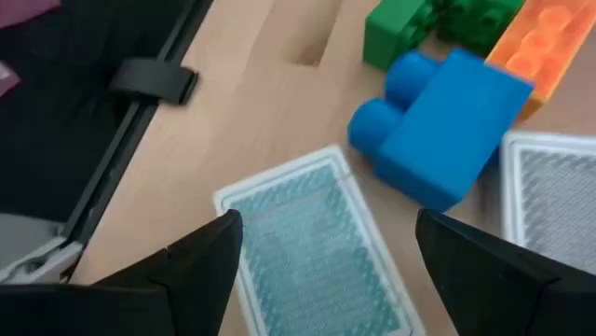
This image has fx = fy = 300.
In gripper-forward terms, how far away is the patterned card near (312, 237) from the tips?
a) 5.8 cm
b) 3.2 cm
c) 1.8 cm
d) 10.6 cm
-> b
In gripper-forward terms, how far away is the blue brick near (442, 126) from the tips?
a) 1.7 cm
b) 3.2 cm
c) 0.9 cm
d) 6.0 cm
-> b
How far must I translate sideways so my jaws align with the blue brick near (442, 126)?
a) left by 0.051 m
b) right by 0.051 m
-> b
